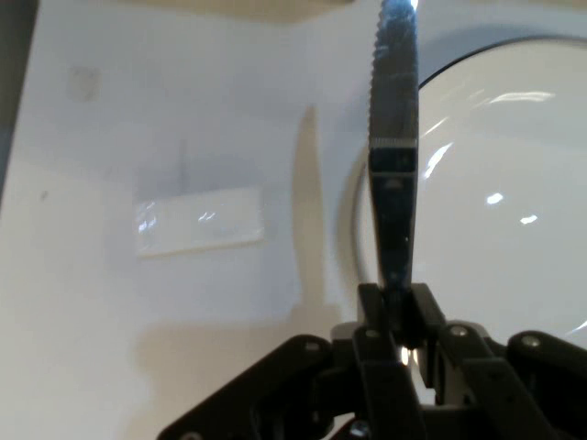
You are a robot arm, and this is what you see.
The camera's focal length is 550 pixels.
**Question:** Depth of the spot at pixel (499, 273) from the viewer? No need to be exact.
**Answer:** About 31 cm from the camera.

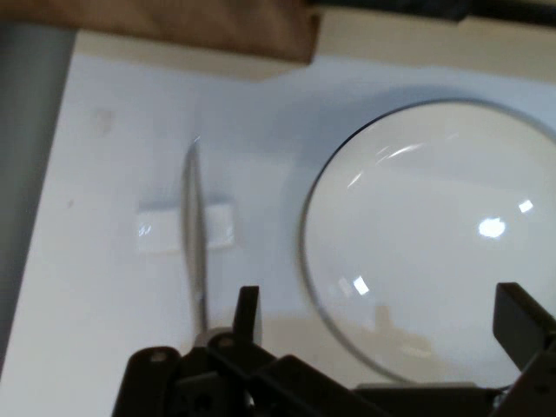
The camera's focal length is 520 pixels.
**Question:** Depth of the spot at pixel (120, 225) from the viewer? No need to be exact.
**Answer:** About 39 cm from the camera.

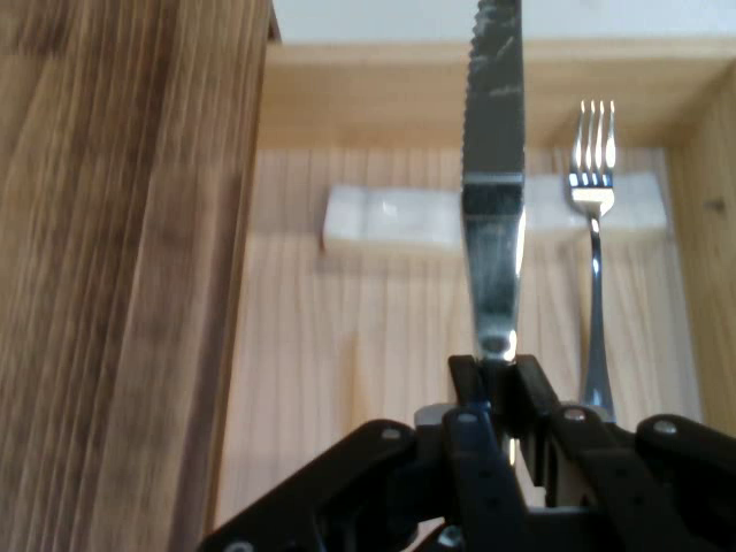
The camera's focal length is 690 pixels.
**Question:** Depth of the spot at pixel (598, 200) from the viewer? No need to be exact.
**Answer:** About 43 cm from the camera.

